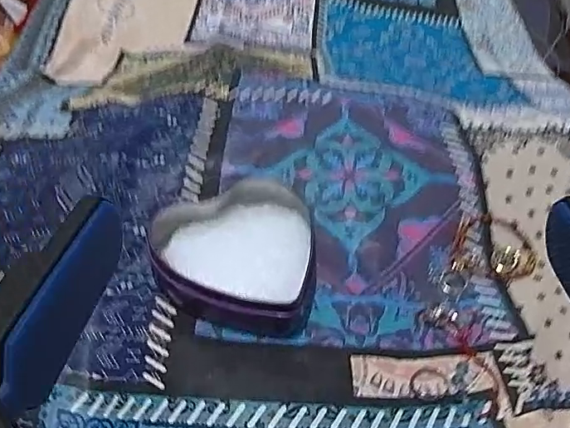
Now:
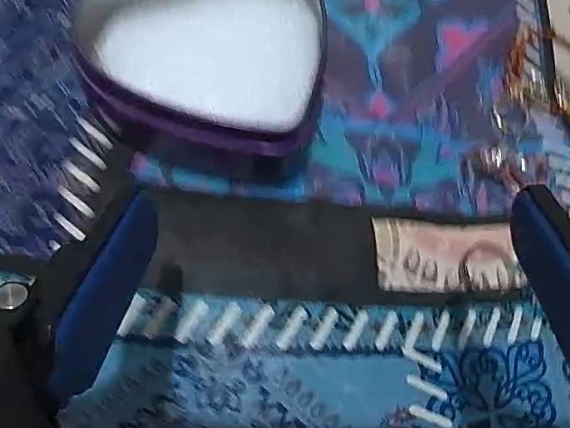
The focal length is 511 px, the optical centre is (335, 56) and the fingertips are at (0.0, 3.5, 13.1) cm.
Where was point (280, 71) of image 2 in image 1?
[285, 265]
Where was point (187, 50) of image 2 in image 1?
[224, 253]
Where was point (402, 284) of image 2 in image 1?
[369, 393]
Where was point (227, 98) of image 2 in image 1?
[251, 284]
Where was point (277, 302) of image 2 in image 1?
[289, 403]
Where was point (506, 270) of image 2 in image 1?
[444, 384]
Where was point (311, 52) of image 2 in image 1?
[305, 252]
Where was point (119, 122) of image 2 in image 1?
[181, 298]
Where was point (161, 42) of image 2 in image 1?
[207, 249]
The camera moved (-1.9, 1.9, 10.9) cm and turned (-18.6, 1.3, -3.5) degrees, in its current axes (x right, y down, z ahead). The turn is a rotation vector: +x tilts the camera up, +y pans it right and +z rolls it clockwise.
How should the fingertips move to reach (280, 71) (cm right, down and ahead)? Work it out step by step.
Match in image 1: (285, 265)
Lens distortion: too large to triangulate
Depth by eye ≈ 18.1 cm
Right of the camera = (x - centre x) · depth / focal length = (280 - 335) · 18.1 / 511 = -1.9 cm
Down from the camera = (y - centre y) · depth / focal length = (71 - 56) · 18.1 / 511 = 0.5 cm
Offset = (right, down, depth) - fingertips = (-1.9, 0.5, 18.1) - (0.0, 3.5, 13.1) = (-1.9, -3.0, 5.0) cm
Is that point where the fingertips would close? no
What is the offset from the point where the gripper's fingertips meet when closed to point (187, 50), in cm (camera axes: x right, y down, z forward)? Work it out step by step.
Match in image 1: (224, 253)
Lens distortion: too large to triangulate
Depth by eye ≈ 18.2 cm
Right of the camera = (x - centre x) · depth / focal length = (187 - 335) · 18.2 / 511 = -5.3 cm
Down from the camera = (y - centre y) · depth / focal length = (50 - 56) · 18.2 / 511 = -0.2 cm
Offset = (right, down, depth) - fingertips = (-5.3, -0.2, 18.2) - (0.0, 3.5, 13.1) = (-5.3, -3.7, 5.1) cm
Is that point where the fingertips would close? no
